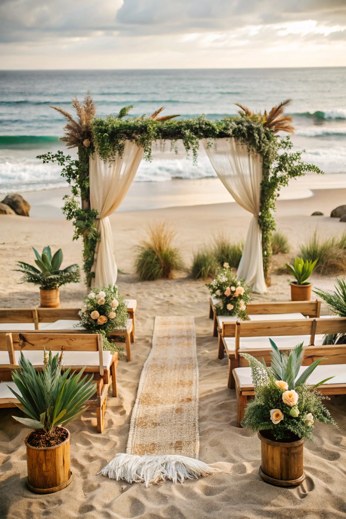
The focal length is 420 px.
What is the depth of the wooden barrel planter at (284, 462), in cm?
230.7
